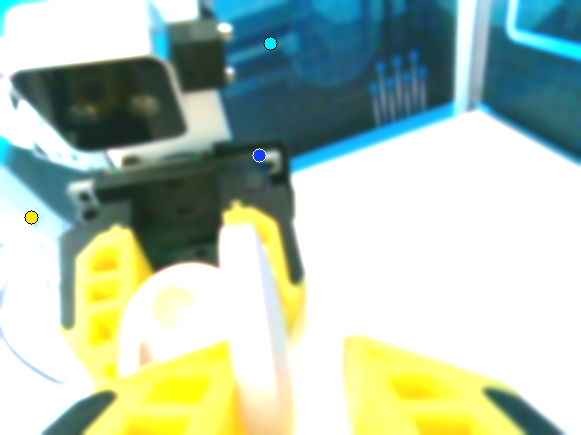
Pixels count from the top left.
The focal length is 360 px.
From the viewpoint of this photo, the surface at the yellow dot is 40.7 centimeters away.
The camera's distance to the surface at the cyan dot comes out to 66.2 centimeters.
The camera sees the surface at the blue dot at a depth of 16.6 centimeters.
